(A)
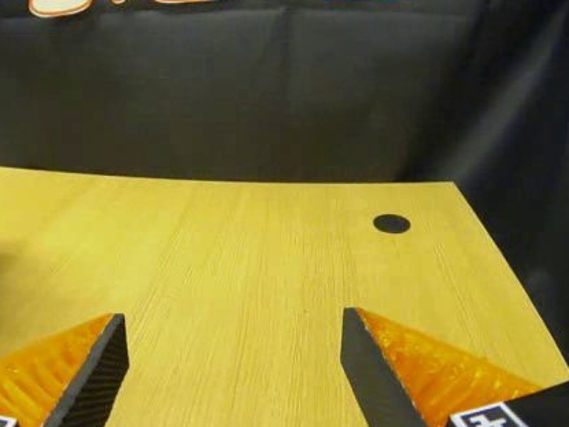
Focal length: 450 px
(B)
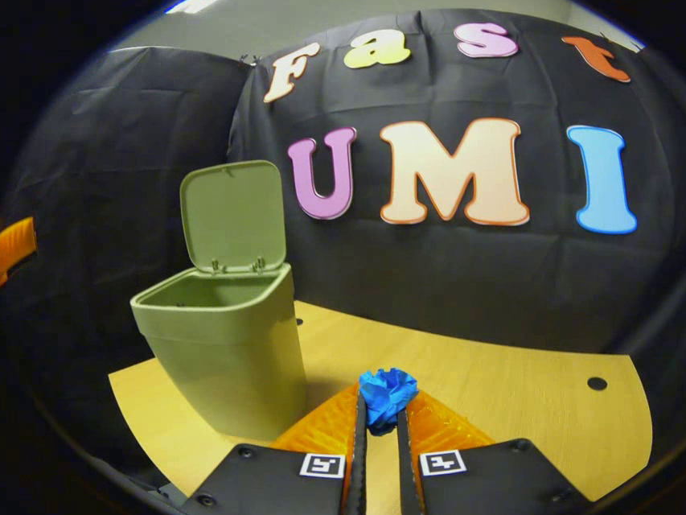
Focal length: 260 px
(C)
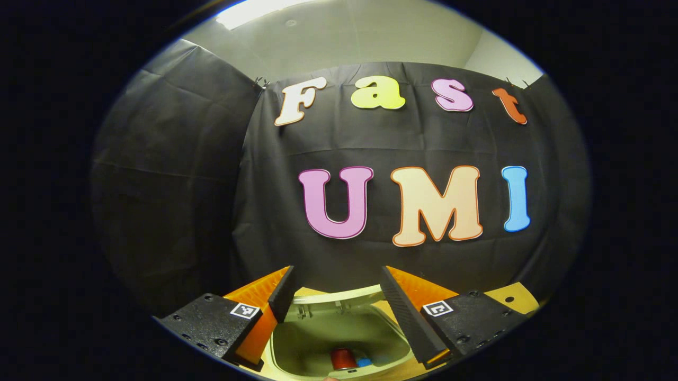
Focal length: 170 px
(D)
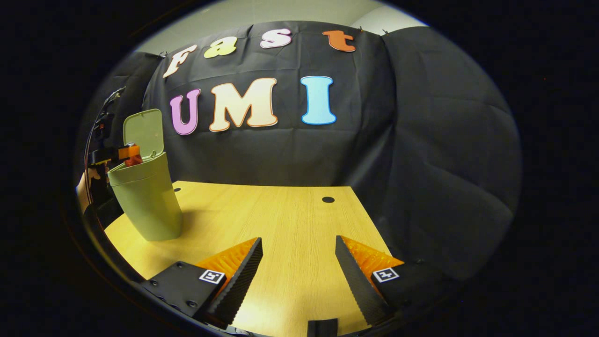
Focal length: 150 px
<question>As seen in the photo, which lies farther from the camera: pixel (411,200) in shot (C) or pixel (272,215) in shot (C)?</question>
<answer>pixel (272,215) in shot (C)</answer>
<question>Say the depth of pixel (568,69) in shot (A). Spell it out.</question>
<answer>seventy-two centimetres</answer>
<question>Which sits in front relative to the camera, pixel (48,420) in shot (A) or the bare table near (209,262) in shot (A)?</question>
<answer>pixel (48,420) in shot (A)</answer>
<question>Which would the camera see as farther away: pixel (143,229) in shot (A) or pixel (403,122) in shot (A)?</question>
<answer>pixel (403,122) in shot (A)</answer>
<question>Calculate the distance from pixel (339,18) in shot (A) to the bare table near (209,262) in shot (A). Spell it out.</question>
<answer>fifty centimetres</answer>
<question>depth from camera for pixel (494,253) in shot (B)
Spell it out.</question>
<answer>fifty-seven centimetres</answer>
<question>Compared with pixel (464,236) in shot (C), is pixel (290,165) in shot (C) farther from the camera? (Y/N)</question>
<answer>Y</answer>
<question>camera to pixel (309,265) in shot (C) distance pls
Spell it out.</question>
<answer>sixty-six centimetres</answer>
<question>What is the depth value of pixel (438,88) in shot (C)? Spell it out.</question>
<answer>fifty-three centimetres</answer>
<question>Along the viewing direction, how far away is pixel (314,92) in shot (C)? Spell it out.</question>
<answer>sixty-eight centimetres</answer>
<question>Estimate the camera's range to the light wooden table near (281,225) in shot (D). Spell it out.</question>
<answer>fifty-two centimetres</answer>
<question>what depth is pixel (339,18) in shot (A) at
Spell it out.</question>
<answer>sixty-eight centimetres</answer>
